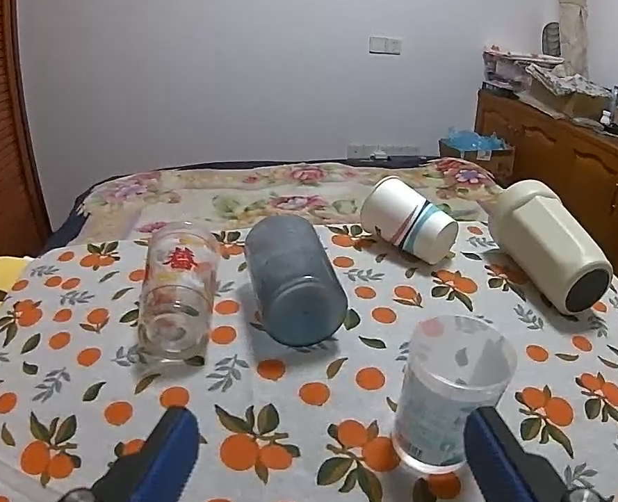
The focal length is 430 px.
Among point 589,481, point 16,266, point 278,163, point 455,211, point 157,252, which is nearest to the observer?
point 589,481

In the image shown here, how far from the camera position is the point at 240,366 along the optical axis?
29.8 cm

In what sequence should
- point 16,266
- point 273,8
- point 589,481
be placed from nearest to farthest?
point 589,481, point 16,266, point 273,8

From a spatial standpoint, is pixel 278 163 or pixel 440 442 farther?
pixel 278 163

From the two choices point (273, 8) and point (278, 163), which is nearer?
point (278, 163)

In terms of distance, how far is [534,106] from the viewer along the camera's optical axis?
69.08 inches

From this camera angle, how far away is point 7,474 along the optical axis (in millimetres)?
196

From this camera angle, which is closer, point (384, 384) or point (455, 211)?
point (384, 384)

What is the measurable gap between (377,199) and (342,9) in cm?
189.1

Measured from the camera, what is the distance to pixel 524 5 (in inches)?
77.76

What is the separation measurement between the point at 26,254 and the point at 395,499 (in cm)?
121.1

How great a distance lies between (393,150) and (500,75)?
2.480 ft

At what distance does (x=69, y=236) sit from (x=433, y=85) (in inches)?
77.37

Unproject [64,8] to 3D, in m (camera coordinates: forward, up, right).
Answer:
(1.624, 1.242, -1.217)

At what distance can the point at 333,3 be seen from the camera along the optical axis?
1894 mm

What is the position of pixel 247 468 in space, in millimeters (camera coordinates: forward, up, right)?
(224, -125, -38)

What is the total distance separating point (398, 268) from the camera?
0.421 meters

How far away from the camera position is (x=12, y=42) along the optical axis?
87.8cm

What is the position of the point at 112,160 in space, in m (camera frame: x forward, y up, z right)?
(2.086, 0.501, -1.044)

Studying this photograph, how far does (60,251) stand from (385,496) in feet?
1.409

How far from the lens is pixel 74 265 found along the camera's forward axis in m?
0.413

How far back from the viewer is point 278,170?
1.464 metres

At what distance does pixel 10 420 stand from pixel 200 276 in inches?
7.24
